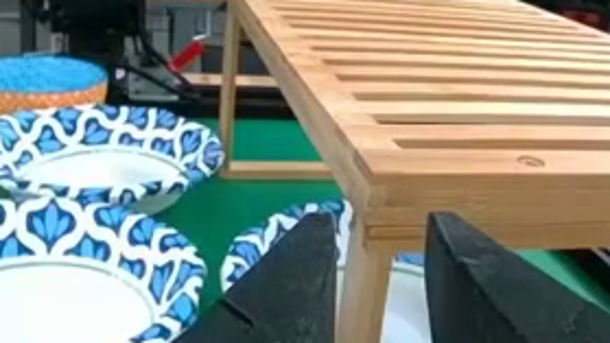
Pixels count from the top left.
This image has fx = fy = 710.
1. How far is the surface at [388, 88] located from the surface at [438, 57]? Tell me briefly.
approx 7.0cm
2. Which is the closer of the two, the surface at [388, 88] or the surface at [508, 221]? Tell me briefly.
The surface at [508, 221], I think.
3. is the surface at [438, 57] more distant from the lens than the surface at [392, 119]
Write 1 for yes and 0 for no.
1
4. Tell me which of the surface at [141, 193] and the surface at [339, 293] is more distant from the lens. Tell me briefly.
Looks like the surface at [141, 193].
5. What's the camera depth reading for the surface at [573, 44]? Tell me briefly.
41.8cm, roughly.
